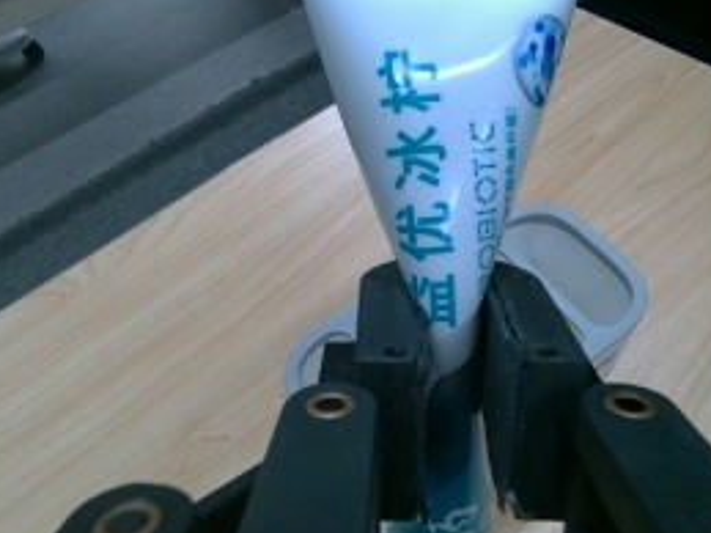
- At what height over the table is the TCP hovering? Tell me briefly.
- The tips are 227 mm up.
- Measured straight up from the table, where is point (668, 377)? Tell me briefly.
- It's 0 mm up.
